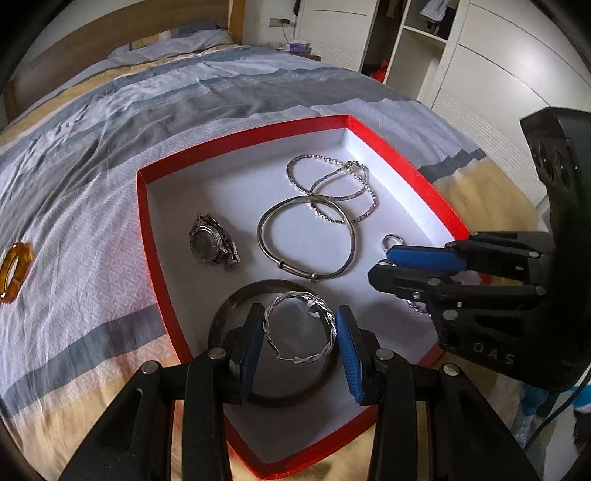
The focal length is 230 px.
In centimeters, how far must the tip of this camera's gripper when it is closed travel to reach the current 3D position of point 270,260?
3.9

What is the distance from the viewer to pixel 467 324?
7.0cm

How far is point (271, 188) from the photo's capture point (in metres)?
0.181

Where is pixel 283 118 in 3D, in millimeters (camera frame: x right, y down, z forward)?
(-21, -165, 248)

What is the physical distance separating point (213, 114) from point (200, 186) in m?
0.146

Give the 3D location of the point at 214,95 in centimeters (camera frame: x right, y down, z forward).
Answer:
(-14.2, -25.7, 29.0)

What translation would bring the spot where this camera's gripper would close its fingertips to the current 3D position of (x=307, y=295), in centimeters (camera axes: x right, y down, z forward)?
(0.4, -0.9, 0.4)

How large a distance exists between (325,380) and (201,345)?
7.2 cm

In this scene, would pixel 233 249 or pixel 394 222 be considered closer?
pixel 233 249

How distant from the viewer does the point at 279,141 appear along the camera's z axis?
0.614 ft

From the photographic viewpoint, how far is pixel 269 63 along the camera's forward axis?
485 mm

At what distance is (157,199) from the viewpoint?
153 millimetres

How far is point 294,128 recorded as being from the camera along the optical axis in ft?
0.602

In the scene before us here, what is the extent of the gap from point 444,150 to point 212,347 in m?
0.377

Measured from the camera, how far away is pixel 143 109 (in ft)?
0.874

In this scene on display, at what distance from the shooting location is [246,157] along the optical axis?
180 mm

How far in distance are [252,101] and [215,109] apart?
2.27 inches

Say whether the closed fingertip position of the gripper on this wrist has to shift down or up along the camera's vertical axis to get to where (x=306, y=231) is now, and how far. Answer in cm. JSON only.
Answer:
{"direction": "up", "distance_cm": 5.0}

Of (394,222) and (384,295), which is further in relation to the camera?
(394,222)

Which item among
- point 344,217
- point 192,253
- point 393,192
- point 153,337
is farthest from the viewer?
point 393,192

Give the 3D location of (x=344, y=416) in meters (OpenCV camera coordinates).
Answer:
(0.024, 0.091, 0.101)

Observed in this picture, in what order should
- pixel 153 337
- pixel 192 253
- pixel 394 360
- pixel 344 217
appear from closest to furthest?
pixel 394 360
pixel 153 337
pixel 192 253
pixel 344 217

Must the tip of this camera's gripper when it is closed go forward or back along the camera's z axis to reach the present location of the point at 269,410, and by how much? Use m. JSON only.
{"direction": "back", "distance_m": 0.032}

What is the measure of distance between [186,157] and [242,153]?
0.049 metres

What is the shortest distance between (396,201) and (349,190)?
0.153ft

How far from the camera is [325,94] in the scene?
12.93 inches

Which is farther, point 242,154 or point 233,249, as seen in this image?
point 242,154
